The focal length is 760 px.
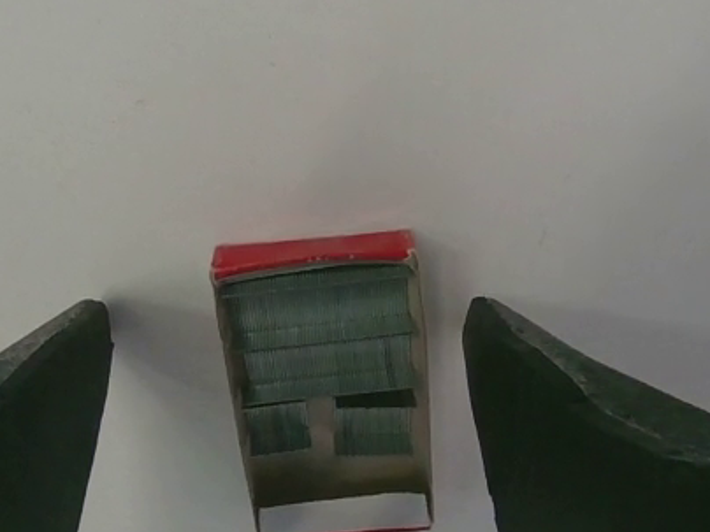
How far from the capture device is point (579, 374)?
0.10 m

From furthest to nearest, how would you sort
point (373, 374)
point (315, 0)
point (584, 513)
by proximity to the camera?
point (373, 374) > point (315, 0) > point (584, 513)

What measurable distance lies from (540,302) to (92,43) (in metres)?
0.10

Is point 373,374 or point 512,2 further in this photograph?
point 373,374

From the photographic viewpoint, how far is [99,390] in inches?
5.40

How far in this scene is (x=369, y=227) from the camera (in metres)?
0.14

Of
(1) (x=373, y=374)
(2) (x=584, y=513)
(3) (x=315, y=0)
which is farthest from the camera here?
(1) (x=373, y=374)

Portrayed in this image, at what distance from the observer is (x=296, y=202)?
14.0 centimetres

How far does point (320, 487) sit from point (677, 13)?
0.370ft

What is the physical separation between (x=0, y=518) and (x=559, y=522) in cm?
7.1

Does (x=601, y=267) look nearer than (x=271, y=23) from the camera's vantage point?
No

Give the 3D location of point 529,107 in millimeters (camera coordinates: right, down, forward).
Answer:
(31, -28, 136)

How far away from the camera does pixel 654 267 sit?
0.499 feet

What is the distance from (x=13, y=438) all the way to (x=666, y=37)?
12.1cm

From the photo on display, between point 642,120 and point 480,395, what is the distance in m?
0.06

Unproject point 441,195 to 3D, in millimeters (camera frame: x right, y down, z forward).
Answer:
(16, -13, 142)

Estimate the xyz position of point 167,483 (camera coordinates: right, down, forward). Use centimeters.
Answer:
(-4.2, 4.8, 16.6)

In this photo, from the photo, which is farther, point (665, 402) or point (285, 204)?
point (285, 204)

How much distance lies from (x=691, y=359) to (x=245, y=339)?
0.303ft

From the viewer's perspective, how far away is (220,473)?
16.6 centimetres

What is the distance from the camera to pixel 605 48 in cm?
13.2

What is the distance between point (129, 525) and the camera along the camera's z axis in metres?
0.17

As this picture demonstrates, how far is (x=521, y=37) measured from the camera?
13.0 cm
